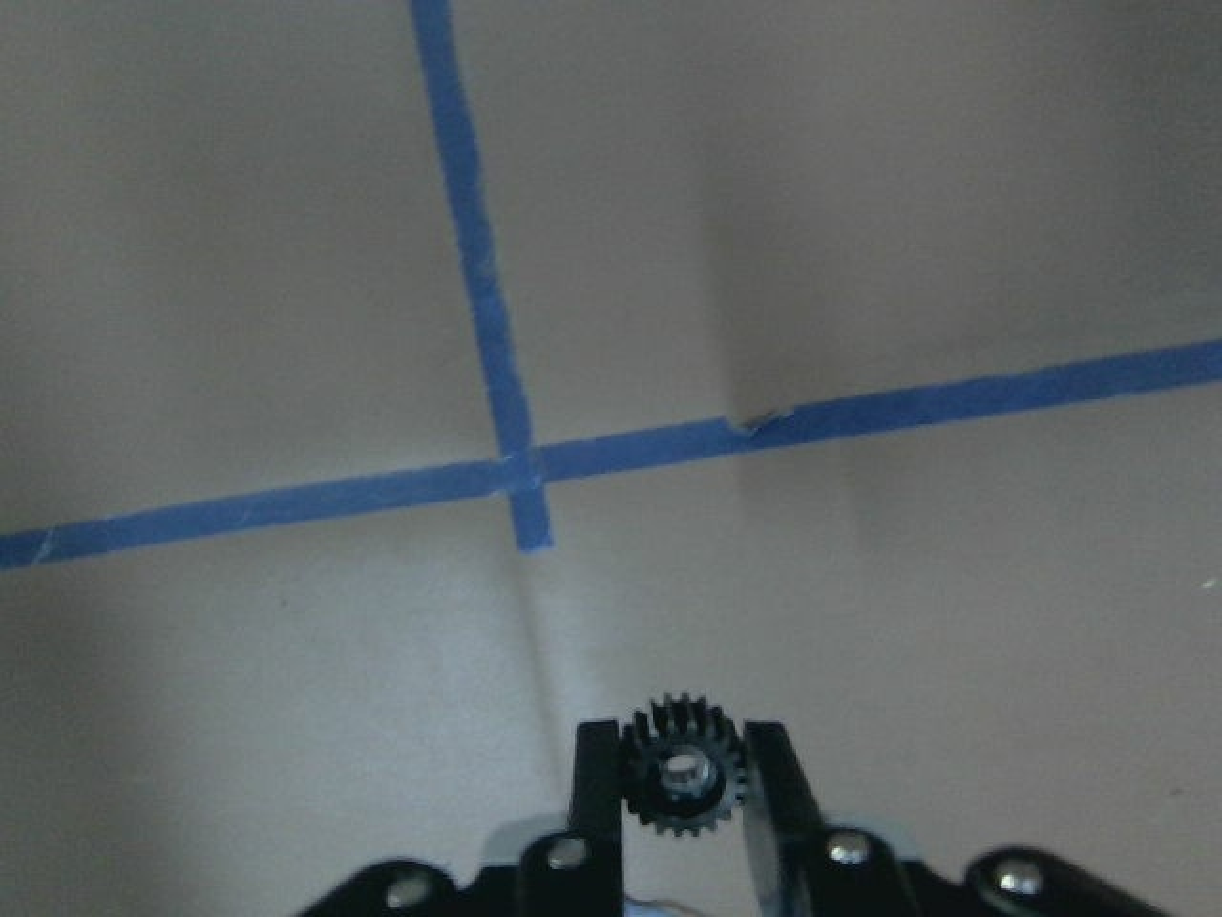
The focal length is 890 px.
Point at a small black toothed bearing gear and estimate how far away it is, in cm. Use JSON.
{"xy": [684, 774], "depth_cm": 14.6}
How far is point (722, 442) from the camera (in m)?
0.23
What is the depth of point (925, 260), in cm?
21.3
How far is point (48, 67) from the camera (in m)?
0.23
